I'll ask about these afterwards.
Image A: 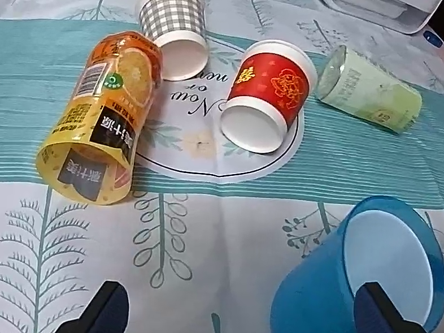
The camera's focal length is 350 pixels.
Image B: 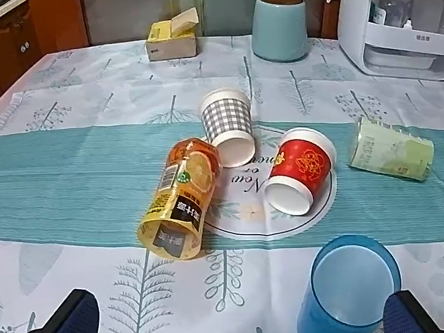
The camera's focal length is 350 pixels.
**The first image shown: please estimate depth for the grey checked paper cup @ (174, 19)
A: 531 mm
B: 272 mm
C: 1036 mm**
B

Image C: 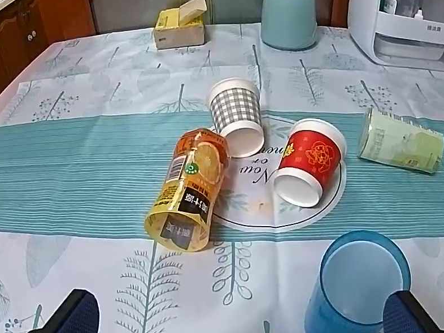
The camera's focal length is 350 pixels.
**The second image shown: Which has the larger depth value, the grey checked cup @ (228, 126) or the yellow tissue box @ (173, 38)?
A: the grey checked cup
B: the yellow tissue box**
B

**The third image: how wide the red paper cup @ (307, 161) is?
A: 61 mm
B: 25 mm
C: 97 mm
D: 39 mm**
A

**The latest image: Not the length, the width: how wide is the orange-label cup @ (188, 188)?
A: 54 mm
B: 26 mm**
A

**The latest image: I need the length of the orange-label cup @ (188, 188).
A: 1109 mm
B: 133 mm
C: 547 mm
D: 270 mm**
B

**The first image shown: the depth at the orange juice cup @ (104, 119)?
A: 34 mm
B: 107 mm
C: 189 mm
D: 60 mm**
C

